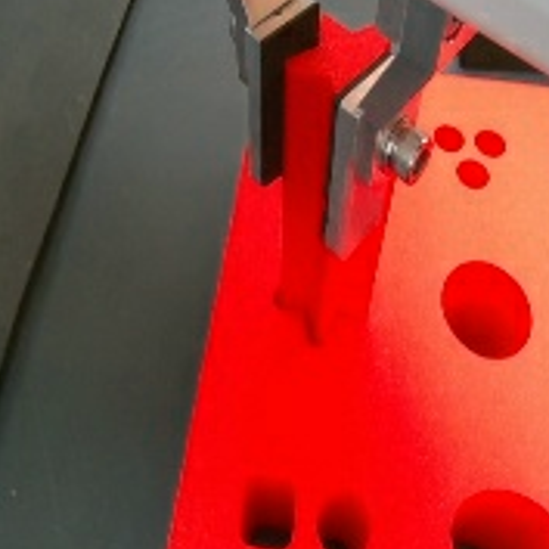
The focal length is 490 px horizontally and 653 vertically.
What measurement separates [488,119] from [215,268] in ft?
0.50

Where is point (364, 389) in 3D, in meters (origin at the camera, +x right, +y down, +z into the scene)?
(0.033, 0.032, 0.177)

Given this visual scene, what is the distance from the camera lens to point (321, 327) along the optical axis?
0.583ft

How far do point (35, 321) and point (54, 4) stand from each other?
0.533ft

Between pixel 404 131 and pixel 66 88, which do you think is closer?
pixel 404 131

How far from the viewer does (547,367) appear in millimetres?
179

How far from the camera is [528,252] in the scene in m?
0.20

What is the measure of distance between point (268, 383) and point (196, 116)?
0.19 meters

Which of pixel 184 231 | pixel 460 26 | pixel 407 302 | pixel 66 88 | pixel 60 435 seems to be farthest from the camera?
pixel 66 88

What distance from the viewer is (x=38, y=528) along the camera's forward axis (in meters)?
0.20

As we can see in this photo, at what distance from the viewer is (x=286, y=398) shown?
176 mm

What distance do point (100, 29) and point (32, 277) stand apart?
0.15 metres

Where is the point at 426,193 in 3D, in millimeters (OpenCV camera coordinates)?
(69, -27, 220)

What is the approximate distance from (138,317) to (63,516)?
0.08 meters

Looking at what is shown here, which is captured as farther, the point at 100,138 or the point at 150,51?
the point at 150,51

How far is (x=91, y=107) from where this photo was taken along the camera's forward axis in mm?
326

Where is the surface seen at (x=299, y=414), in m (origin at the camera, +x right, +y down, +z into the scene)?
(0.009, 0.037, 0.173)

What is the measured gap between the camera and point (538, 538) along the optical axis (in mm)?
162

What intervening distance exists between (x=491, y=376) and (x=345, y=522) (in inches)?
2.66

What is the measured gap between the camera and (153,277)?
263 mm

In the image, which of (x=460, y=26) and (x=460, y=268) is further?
(x=460, y=268)

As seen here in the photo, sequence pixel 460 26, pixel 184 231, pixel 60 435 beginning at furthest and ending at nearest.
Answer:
pixel 184 231, pixel 60 435, pixel 460 26

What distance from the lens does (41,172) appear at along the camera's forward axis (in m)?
0.28
